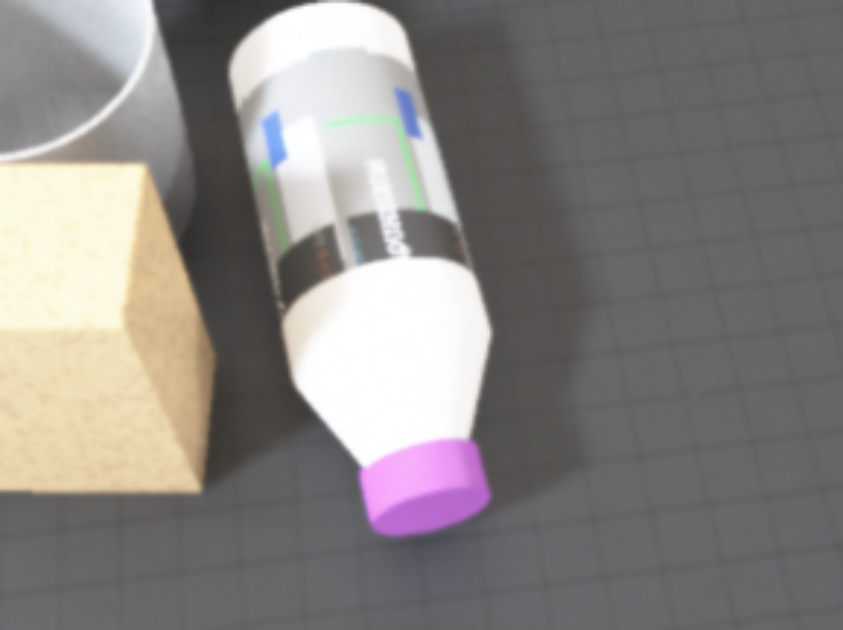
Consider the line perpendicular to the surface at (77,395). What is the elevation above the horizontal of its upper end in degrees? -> 0 degrees
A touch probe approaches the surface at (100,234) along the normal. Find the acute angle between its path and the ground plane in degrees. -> 90 degrees
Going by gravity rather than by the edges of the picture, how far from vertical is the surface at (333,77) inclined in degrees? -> 87 degrees
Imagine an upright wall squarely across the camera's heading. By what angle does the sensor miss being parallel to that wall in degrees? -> 65 degrees
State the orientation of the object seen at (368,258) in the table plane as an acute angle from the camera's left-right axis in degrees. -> 77 degrees
